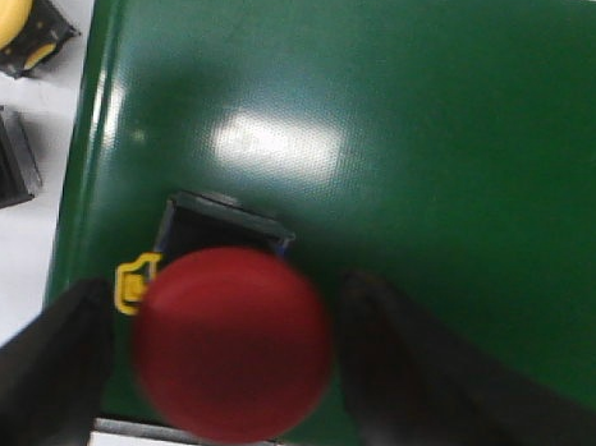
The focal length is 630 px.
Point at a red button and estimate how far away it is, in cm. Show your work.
Pixel: (232, 327)
Edge pixels: (232, 248), (232, 442)
Size in pixels = 442 - 248 = 194 px
Physical size ≈ 4.0 cm
Depth = focal length · physical size / size in pixels = 630 · 4.0 / 194 = 13.0 cm
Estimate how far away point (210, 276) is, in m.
0.133
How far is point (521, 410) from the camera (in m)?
0.072
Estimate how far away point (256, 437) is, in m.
0.129
